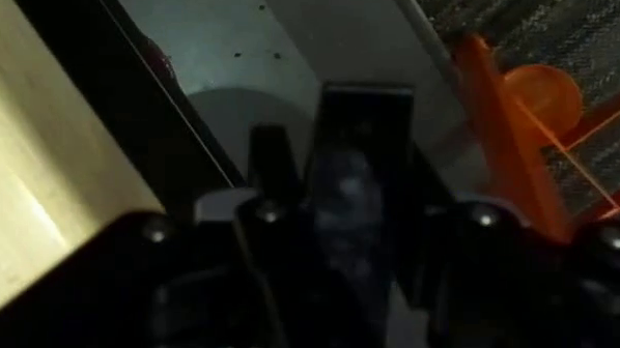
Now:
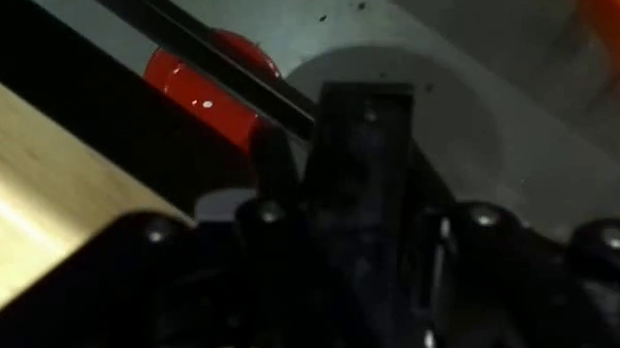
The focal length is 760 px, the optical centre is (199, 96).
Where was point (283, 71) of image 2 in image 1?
[185, 92]
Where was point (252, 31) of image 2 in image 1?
[167, 43]
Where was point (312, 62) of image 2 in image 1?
[214, 92]
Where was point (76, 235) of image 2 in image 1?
[50, 170]
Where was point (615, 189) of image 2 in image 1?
hidden
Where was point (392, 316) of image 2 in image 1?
moved
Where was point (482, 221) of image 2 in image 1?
on the gripper
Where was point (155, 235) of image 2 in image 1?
on the gripper
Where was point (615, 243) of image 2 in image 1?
on the gripper
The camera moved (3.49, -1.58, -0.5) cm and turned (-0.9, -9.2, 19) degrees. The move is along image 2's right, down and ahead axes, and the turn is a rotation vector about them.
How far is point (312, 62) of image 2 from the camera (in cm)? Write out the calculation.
Match in image 1: (214, 92)
Lens distortion: small
With the camera's turn undone = (214, 92) rotated by (0.9, 9.2, -19) degrees = (331, 55)
Shift in x = 331 - 312 = 19 px
Pixels from centre = 331 - 199 = 132 px
Depth = (focal length · move right - pixels from centre · move ahead) / shift = (760 · 3.49 - 132 · (-0.5)) / 19 = (2652.4 - (-66)) / 19 = 2718.4 / 19 = 143.1 cm
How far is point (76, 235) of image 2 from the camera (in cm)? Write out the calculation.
Match in image 1: (50, 170)
Lens distortion: small
With the camera's turn undone = (50, 170) rotated by (0.9, 9.2, -19) degrees = (201, 181)
Shift in x = 201 - 76 = 125 px
Pixels from centre = 201 - 199 = 2 px
Depth = (focal length · move right - pixels from centre · move ahead) / shift = (760 · 3.49 - 2 · (-0.5)) / 125 = (2652.4 - (-1)) / 125 = 2653.4 / 125 = 21.2 cm
